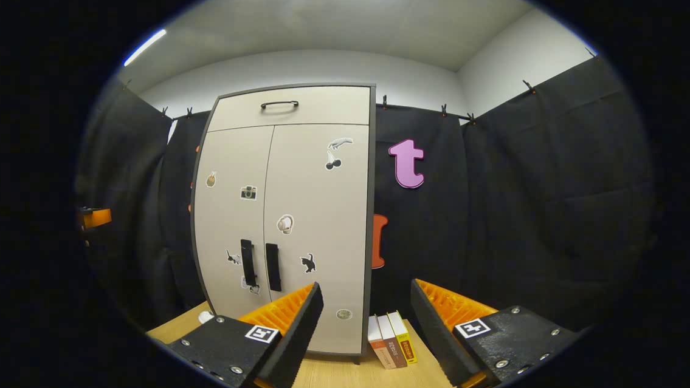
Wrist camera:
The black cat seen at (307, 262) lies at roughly 44.5 cm from the camera.
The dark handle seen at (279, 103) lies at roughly 53.2 cm from the camera.
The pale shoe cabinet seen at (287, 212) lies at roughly 45.9 cm from the camera.
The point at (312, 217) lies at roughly 45.9 cm from the camera.
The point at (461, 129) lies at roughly 99.3 cm from the camera.
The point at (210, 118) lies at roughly 52.5 cm from the camera.
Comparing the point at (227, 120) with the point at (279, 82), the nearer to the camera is the point at (227, 120).
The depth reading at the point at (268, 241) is 45.2 cm.
